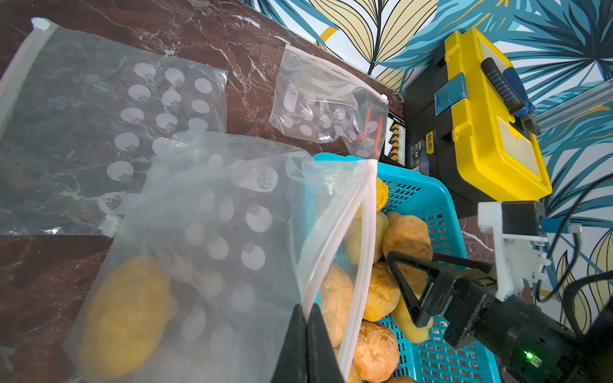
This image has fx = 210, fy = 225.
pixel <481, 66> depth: 38.2 cm
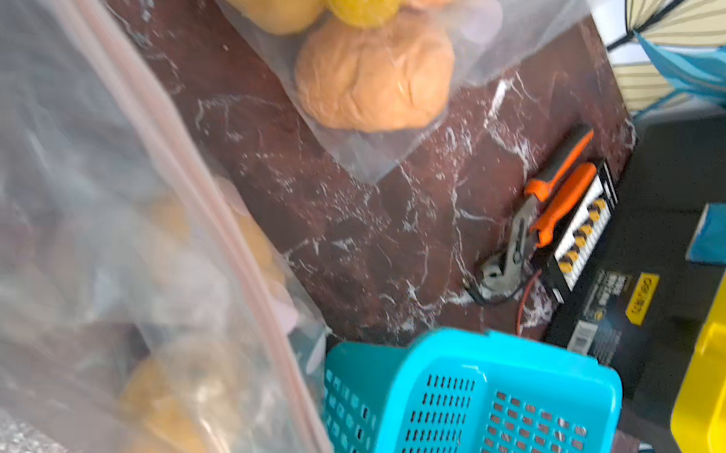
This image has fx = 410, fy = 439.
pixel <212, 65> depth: 22.2 cm
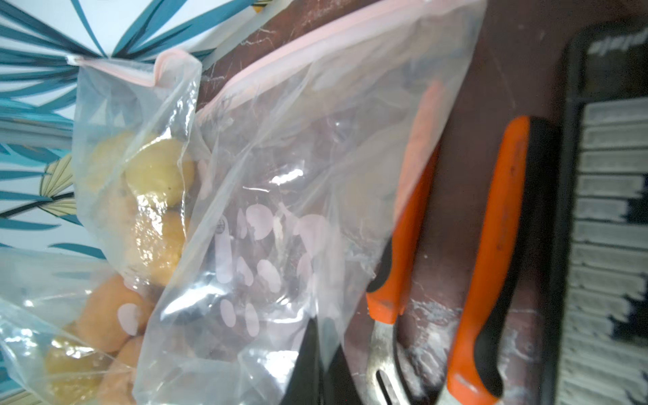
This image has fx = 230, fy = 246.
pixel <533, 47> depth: 9.2 cm
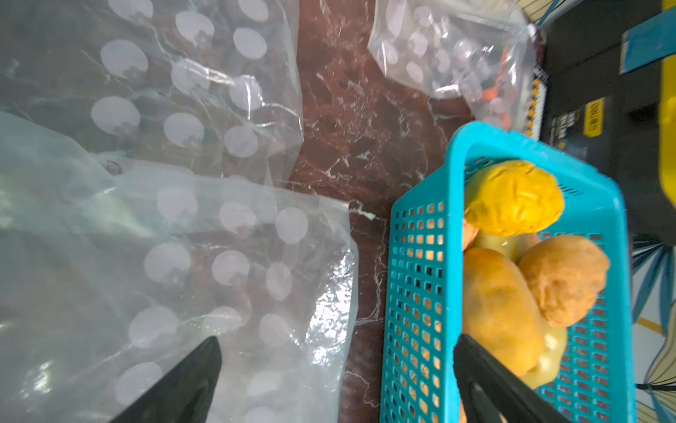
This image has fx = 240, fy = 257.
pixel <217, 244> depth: 18.0 cm
